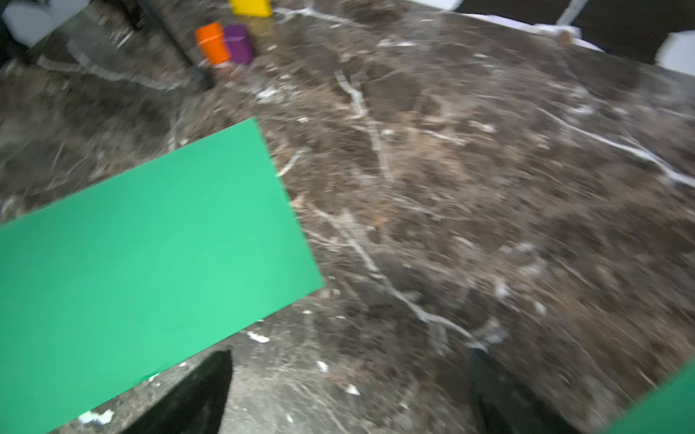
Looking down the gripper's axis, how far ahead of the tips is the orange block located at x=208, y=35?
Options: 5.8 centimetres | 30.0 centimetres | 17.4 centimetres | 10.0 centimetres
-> 30.0 centimetres
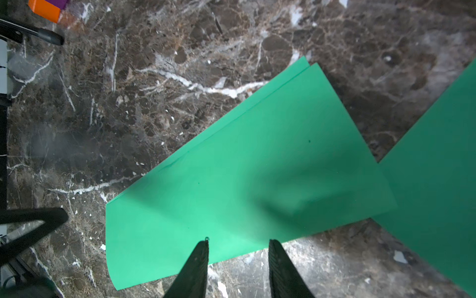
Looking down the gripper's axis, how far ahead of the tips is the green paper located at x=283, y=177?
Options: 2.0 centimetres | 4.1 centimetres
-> 4.1 centimetres
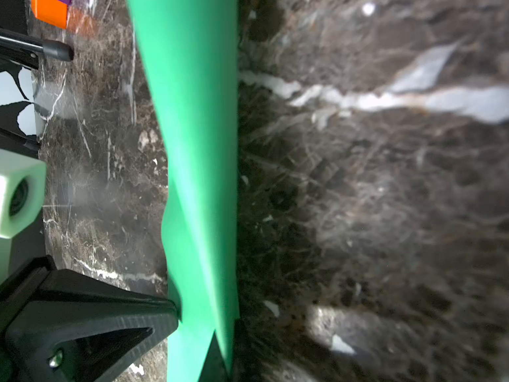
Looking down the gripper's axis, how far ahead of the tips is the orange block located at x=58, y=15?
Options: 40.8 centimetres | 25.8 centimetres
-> 25.8 centimetres
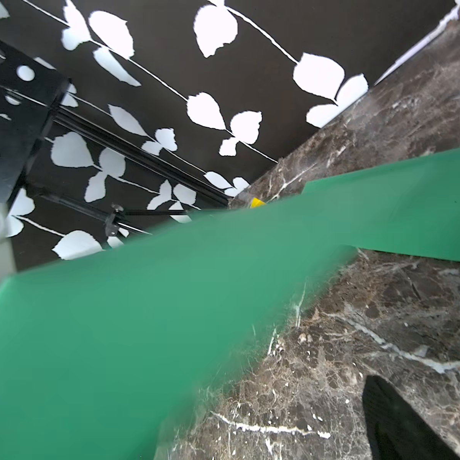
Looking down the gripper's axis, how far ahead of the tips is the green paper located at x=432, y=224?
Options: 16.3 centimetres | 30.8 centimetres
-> 16.3 centimetres
